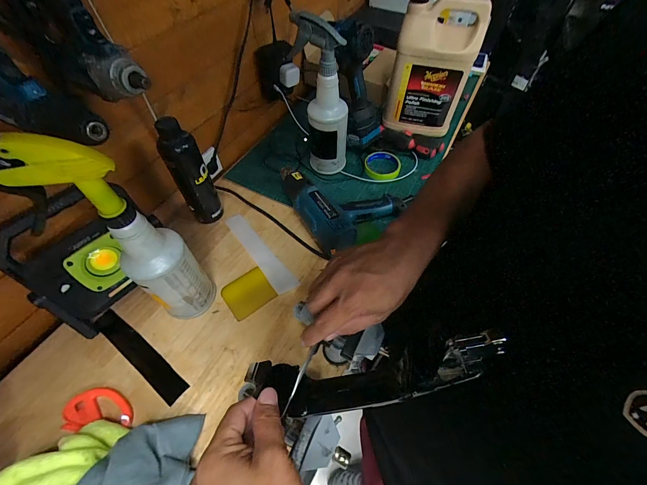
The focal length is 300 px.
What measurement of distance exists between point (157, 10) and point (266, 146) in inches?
12.53

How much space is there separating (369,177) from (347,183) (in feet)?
0.171

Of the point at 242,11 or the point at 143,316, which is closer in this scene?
the point at 143,316

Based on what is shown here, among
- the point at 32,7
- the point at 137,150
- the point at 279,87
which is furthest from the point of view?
the point at 279,87

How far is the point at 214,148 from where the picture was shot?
70.2 cm

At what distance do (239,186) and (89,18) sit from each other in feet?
1.217

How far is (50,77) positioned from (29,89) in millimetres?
120

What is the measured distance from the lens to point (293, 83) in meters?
0.770

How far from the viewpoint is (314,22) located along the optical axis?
47.9cm

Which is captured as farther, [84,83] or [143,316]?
[143,316]

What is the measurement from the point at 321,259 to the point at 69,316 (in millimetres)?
413

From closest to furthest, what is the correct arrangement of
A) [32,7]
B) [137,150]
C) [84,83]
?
[32,7] → [84,83] → [137,150]

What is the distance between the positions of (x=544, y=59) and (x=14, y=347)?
2.282m

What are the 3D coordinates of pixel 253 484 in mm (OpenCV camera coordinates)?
(-44, 155, 192)

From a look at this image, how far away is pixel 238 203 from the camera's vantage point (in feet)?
2.162

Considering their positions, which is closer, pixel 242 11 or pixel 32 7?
pixel 32 7

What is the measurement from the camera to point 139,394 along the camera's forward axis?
1.473ft

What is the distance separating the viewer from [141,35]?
509mm

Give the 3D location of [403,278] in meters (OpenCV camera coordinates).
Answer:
(0.078, 0.034, 0.285)

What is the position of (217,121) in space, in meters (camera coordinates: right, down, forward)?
(-0.247, -0.283, 0.696)

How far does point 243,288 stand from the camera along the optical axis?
0.546 m

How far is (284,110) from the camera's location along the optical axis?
32.02 inches

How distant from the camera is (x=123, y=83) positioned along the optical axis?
1.217ft
